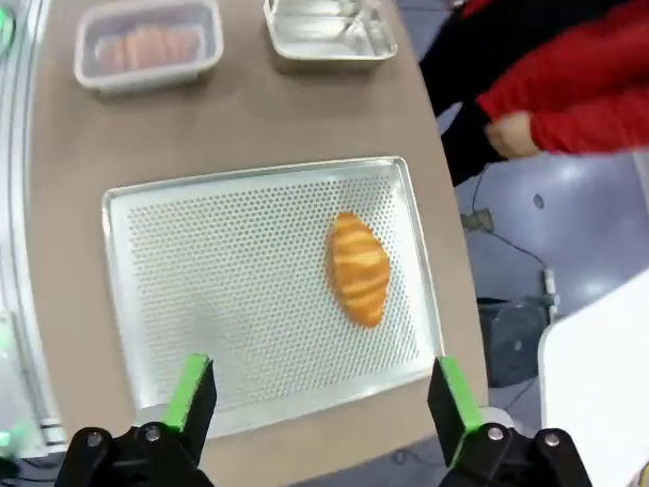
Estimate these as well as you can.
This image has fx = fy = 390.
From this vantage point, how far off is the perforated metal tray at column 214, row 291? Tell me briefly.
44.3cm.

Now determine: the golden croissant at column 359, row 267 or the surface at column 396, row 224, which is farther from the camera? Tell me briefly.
The farther one is the surface at column 396, row 224.

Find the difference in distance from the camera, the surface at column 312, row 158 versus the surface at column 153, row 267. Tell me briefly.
I'd say 8.6cm.

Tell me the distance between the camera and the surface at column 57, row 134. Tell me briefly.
Around 40.5cm.

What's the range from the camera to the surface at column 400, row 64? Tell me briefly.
That's 58.6cm.

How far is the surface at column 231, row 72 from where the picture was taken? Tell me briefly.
I'd say 49.3cm.

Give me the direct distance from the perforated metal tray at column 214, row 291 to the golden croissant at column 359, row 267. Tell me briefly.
The distance is about 17.4cm.

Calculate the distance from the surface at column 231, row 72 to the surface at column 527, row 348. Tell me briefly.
My estimate is 123.6cm.

